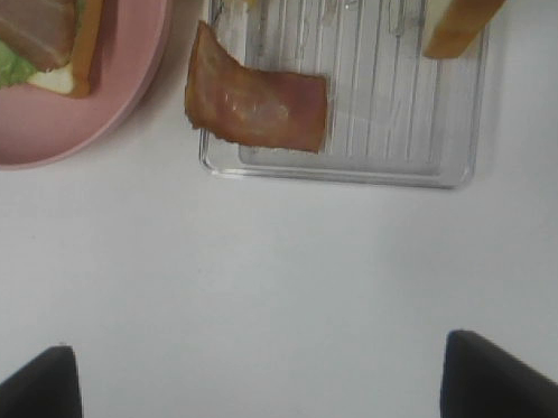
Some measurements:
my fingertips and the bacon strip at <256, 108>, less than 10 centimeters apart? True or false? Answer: false
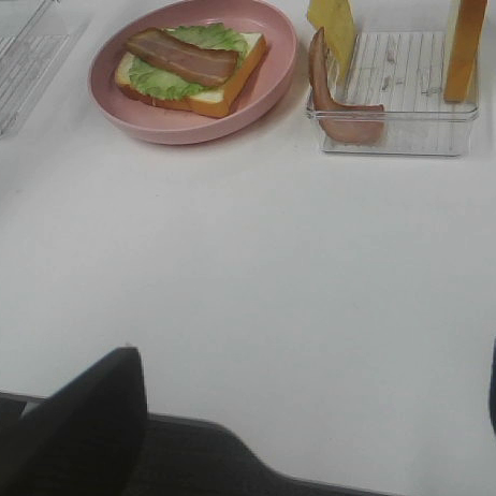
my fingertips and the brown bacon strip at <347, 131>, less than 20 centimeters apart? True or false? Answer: false
